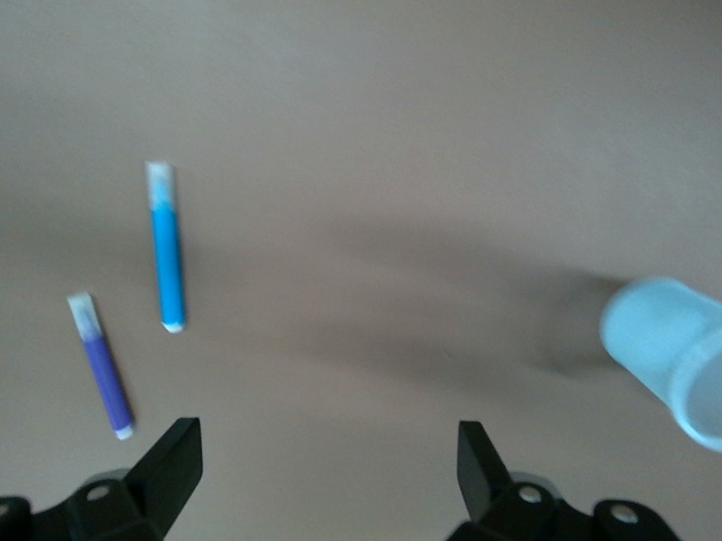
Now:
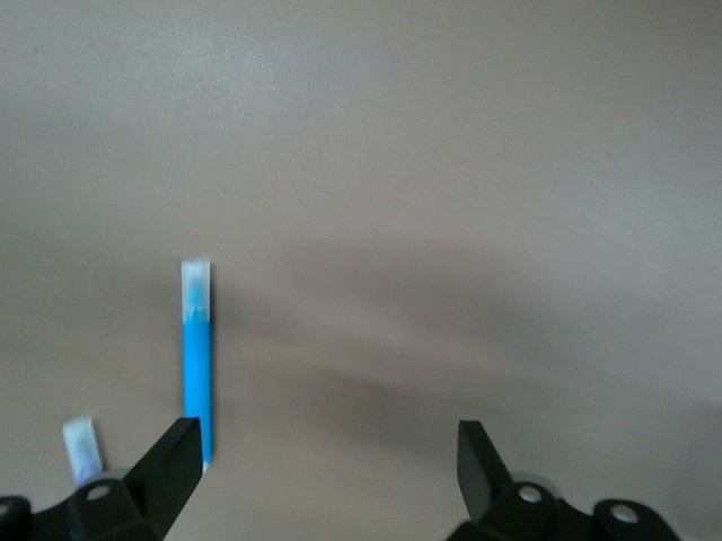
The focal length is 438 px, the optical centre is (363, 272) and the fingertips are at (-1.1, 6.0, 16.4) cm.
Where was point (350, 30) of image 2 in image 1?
out of view
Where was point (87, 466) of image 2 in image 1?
[89, 327]
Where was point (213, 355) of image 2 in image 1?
[180, 243]
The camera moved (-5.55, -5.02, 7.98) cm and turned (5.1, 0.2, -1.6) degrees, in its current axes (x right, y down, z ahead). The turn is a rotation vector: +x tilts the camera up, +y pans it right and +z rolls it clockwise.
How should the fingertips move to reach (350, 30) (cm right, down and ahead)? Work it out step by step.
Match in image 1: out of view, so can't triangulate
Depth by eye ≈ 22.6 cm
Right of the camera = (x − centre x) × depth ÷ focal length = (350 − 363) × 22.6 ÷ 438 = -0.7 cm
Down from the camera = (y − centre y) × depth ÷ focal length = (30 − 272) × 22.6 ÷ 438 = -12.5 cm
From the fingertips = (right, down, depth) − fingertips = (-0.7, -12.5, 22.6) − (-1.1, 6.0, 16.4) = (0.4, -18.5, 6.2) cm
Is that point where the fingertips would close? no
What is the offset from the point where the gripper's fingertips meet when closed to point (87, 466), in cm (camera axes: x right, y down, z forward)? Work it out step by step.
Match in image 1: (89, 327)
Lens distortion: small
Without the rotation = (89, 327) rotated by (-5.1, -0.2, 1.6) degrees = (81, 359)
Parallax in y = 359 − 466 = -107 px
Pixels from centre = 359 − 272 = 87 px
Depth = (focal length × move down − pixels from centre × move ahead) ÷ parallax = (438 × (-5.02) − 87 × 7.98) ÷ (-107) = (-2198.76 − 694.26) ÷ (-107) = -2893.02 ÷ (-107) = 27.0 cm
Right of the camera ≈ -17.3 cm
Down from the camera ≈ 12.1 cm
From the fingertips = (right, down, depth) − fingertips = (-17.3, 12.1, 27.0) − (-1.1, 6.0, 16.4) = (-16.2, 6.1, 10.6) cm
Is that point where the fingertips would close? no
